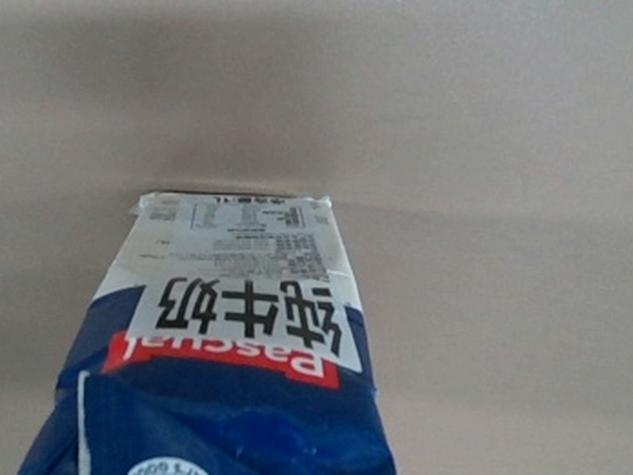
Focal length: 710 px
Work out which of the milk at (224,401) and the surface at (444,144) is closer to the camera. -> milk at (224,401)
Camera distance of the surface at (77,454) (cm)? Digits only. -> 10.6
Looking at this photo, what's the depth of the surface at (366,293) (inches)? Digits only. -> 11.7
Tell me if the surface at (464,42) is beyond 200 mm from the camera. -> Yes
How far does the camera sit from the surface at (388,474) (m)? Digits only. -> 0.116
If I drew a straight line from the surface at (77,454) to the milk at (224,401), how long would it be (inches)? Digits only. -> 1.0
